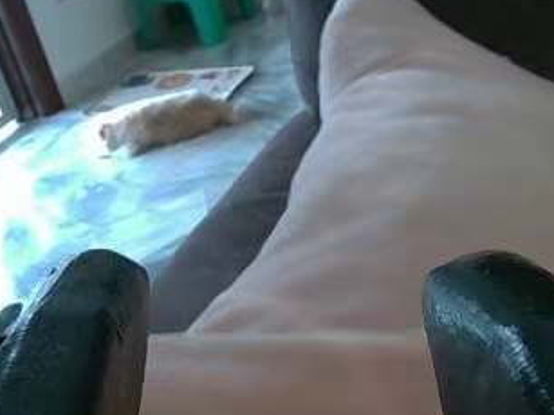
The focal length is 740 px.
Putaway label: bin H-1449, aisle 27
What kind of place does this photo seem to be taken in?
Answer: It seems to be a room inside a home, with bright light coming in from the left.
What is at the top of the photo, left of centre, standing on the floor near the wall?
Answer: It is a green object with legs that looks like a plastic stool.
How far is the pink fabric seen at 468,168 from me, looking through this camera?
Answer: ~27.7 centimeters
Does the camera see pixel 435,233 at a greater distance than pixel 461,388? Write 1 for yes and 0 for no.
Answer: 1
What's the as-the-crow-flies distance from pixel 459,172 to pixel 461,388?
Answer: ~19.1 centimeters
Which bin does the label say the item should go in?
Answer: The label says it should go in bin H-1449.
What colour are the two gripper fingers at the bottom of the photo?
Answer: Black or very dark
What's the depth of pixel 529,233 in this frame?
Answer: ~24.8 centimeters
